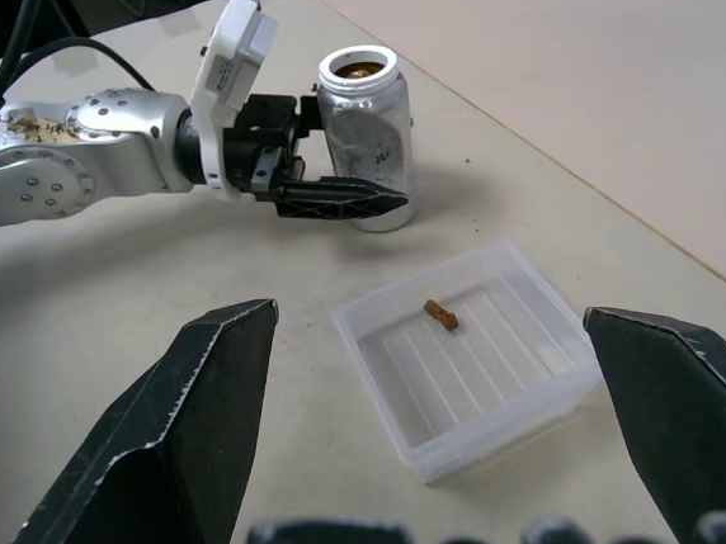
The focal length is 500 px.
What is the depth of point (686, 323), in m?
0.079
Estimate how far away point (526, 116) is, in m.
0.420
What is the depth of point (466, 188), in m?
0.364
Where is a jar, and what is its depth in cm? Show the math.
Location: (363, 95)
Edges: (358, 46), (375, 231)
Apparent size = sqrt((375 - 358)^2 + (231 - 46)^2) = 186 px
Actual size ≈ 11.5 cm
Distance from the camera = focal length * actual size / apparent size = 500 * 11.5 / 186 = 30.9 cm
